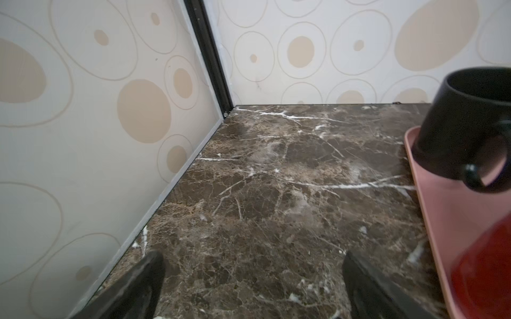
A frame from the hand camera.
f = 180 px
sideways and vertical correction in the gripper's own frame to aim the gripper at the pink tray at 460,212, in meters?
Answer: 0.226 meters right and 0.046 meters down
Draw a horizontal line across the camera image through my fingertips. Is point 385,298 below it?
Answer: yes
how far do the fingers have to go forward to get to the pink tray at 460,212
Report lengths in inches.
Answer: 3.3 inches
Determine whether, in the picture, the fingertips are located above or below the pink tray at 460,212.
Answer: below
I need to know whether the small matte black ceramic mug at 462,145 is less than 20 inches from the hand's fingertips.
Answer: yes
